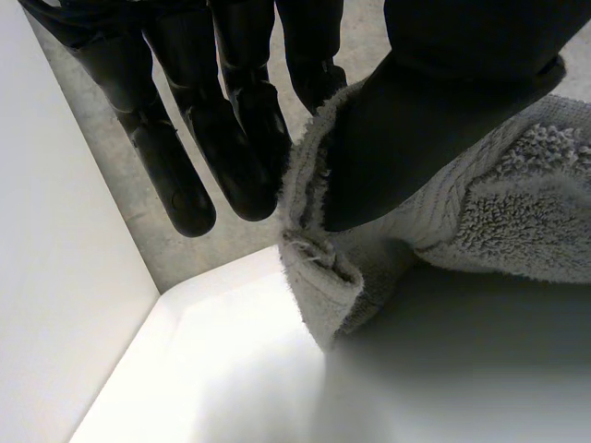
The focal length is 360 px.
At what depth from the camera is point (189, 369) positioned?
1.156ft

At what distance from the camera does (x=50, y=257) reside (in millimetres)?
383

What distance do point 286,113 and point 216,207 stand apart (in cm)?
20.3

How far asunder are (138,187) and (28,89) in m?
0.202

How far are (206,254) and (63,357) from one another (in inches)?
12.52

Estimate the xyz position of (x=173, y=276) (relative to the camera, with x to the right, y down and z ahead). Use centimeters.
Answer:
(-21.9, 9.2, 64.3)

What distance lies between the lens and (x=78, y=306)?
0.396m

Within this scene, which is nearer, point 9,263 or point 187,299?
point 9,263

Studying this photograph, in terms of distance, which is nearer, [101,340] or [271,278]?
[101,340]

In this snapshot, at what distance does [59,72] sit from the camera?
1.841ft

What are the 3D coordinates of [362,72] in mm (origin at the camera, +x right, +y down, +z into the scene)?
(115, -265, 629)

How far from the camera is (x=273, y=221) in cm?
65.4

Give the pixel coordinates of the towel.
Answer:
(499, 203)

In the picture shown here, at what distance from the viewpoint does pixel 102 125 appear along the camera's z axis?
586 mm

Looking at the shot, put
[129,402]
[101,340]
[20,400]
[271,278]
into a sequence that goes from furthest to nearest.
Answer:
[271,278]
[101,340]
[129,402]
[20,400]

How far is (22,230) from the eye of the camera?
356mm

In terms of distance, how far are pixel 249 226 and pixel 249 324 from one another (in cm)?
27.0

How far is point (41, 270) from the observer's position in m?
0.361
